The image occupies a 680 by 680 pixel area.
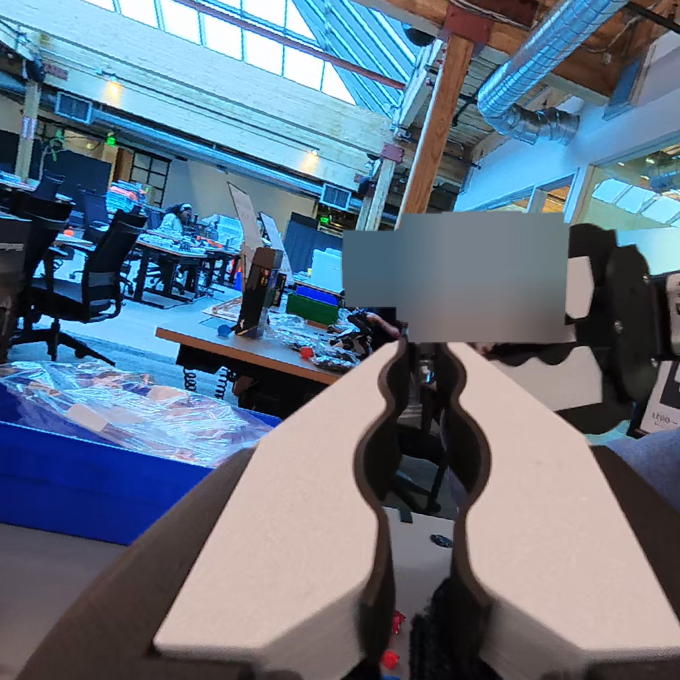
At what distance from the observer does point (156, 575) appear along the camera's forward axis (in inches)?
2.90

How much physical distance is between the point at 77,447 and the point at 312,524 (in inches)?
19.32

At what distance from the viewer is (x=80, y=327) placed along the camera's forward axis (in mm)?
4593

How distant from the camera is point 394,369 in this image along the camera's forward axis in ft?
0.385

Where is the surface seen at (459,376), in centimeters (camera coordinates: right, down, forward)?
(2.6, 0.9, 11.3)

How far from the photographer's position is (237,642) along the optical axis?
0.206ft

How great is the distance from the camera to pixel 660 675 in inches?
2.03

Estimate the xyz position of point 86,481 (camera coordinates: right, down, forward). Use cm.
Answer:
(-22.4, 13.4, 51.8)

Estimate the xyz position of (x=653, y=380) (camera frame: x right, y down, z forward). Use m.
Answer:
(0.154, 0.020, 0.240)

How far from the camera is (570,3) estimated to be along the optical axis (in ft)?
9.035

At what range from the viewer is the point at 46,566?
0.484 metres

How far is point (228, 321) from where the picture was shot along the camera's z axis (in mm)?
2248

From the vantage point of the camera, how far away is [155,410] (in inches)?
23.92
